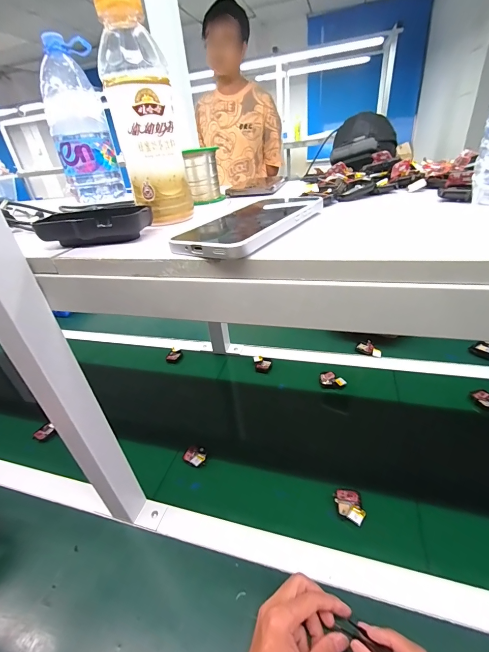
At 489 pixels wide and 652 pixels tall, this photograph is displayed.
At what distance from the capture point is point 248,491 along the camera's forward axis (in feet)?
1.641

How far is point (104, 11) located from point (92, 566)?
646 millimetres

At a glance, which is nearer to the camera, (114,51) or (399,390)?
(114,51)

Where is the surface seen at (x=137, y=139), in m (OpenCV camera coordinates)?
(-0.107, -0.187, 0.304)

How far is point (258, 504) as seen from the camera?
487mm

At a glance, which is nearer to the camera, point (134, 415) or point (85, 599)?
point (85, 599)

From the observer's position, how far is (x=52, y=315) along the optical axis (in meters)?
0.313

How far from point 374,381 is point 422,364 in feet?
0.434

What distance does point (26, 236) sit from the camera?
0.420 m

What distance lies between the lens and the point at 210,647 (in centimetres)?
35.0

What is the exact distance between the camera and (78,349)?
83.3cm

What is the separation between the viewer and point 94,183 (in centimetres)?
54.8

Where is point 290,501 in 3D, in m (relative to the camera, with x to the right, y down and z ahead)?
(0.073, 0.278, 0.479)

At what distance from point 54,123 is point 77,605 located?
74.2 centimetres

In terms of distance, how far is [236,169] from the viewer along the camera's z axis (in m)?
1.484

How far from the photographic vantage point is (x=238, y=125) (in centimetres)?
136.9

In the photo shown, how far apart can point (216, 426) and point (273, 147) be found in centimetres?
130.8

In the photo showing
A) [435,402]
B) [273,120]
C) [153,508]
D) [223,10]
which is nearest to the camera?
[153,508]

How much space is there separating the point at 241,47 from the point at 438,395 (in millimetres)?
1480

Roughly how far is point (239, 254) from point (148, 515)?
460mm

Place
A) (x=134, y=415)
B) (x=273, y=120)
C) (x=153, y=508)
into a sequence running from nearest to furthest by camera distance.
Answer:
(x=153, y=508) → (x=134, y=415) → (x=273, y=120)

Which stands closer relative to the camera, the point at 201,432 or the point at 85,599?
the point at 85,599

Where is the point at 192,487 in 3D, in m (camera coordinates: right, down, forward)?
(-0.089, 0.276, 0.516)
